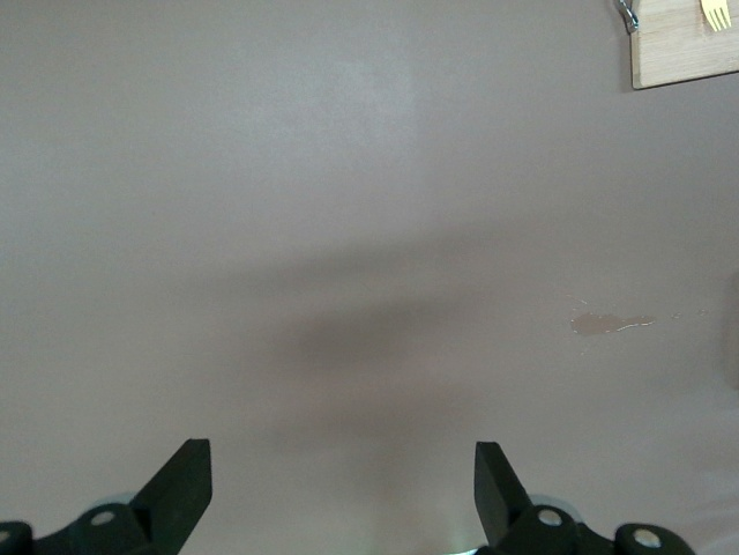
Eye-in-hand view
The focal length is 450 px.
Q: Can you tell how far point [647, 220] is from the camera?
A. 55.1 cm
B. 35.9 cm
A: A.
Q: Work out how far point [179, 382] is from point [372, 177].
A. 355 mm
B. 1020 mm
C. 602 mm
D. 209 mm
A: A.
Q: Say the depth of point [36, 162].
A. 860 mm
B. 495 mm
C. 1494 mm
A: B.
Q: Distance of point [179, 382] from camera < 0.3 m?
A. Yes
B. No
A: B.
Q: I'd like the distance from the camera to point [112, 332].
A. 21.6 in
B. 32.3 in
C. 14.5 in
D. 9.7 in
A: A.
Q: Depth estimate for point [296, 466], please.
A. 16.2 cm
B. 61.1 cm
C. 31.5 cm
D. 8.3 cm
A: B.
